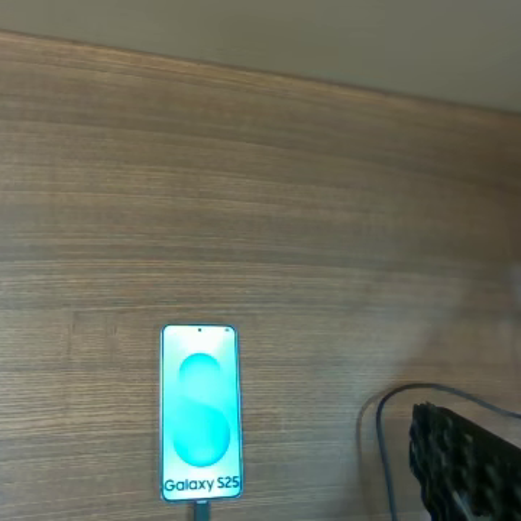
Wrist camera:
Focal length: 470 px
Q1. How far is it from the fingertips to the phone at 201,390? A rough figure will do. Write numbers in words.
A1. Thirty-three centimetres

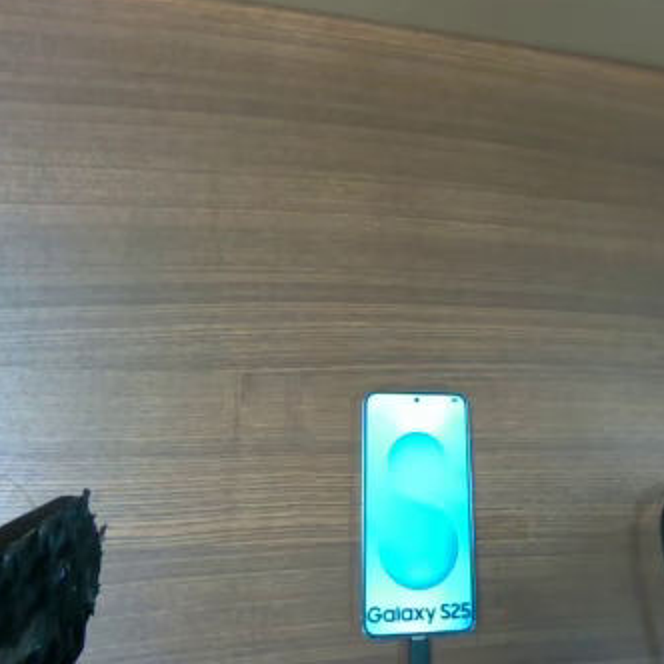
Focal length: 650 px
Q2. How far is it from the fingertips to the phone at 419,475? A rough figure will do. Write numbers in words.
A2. Thirty-three centimetres

